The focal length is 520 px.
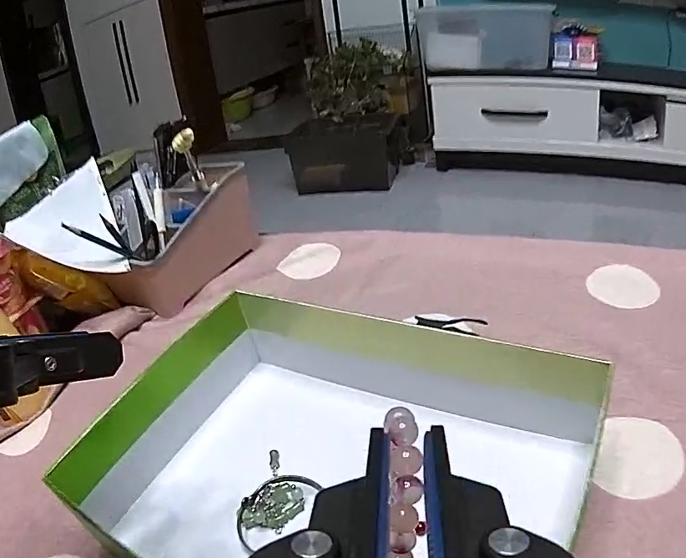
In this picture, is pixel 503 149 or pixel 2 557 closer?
pixel 2 557

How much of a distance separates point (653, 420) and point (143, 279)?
470 millimetres

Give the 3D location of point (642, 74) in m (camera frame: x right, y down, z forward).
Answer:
(1.041, -0.758, 1.513)

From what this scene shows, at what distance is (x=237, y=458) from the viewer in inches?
13.44

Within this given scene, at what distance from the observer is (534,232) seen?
1.450 m

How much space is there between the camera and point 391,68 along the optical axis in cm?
189.7

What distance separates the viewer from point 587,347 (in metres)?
0.375

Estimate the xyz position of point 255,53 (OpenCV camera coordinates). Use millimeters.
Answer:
(-639, -1568, 3316)

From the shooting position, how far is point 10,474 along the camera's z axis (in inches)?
13.97

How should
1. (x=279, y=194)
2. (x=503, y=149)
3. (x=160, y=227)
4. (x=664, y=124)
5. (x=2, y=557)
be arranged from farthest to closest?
(x=279, y=194) > (x=503, y=149) > (x=664, y=124) > (x=160, y=227) > (x=2, y=557)

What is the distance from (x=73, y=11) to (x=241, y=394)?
3.160 m

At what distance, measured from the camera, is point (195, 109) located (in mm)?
2656

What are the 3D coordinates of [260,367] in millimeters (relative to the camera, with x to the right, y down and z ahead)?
(-69, 72, 419)

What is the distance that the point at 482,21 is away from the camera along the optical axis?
1.561 metres

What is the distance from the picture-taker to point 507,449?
304 mm

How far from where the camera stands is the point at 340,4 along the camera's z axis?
197.8cm

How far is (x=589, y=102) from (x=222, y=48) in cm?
231.5

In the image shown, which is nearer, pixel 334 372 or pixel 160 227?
pixel 334 372

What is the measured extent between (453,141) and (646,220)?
752 mm

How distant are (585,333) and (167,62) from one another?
267.5 cm

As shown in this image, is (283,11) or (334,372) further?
(283,11)

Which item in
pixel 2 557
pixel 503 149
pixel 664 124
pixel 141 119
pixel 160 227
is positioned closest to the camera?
pixel 2 557

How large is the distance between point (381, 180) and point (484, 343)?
5.245ft
